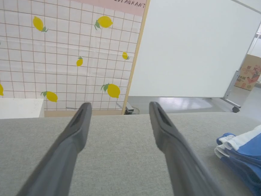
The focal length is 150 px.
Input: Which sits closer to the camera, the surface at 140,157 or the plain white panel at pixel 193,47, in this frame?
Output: the surface at 140,157
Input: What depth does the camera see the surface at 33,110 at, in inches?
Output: 24.7 in
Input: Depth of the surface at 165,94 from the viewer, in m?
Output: 1.284 m
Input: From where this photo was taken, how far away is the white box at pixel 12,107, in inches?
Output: 23.8 in
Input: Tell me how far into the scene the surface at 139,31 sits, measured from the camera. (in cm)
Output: 75.5 cm
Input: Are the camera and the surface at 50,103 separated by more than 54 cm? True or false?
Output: true
